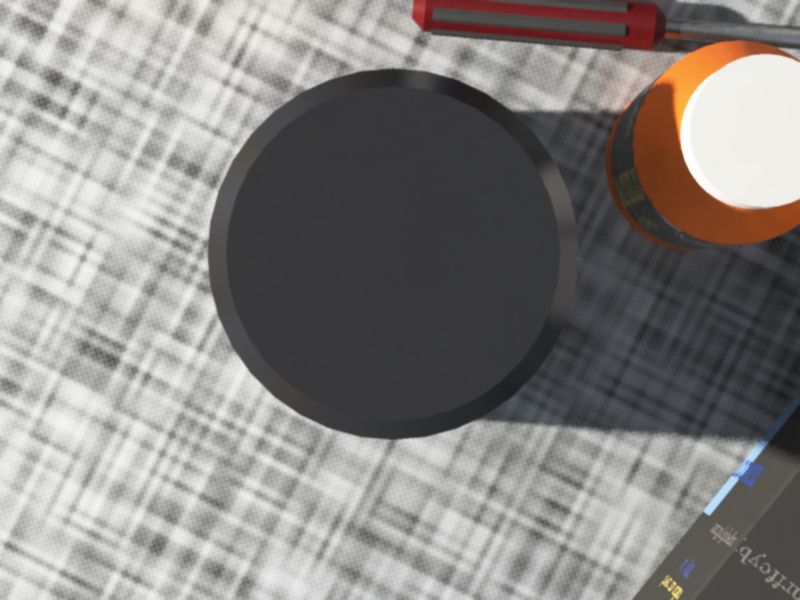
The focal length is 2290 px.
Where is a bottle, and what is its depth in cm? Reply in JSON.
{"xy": [711, 149], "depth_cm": 45.0}
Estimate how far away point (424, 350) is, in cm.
45.2
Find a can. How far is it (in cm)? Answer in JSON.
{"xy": [393, 254], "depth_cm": 45.2}
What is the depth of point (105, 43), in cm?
56.2
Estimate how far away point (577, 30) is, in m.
0.550
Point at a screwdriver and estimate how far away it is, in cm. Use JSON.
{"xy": [583, 24], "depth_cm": 54.9}
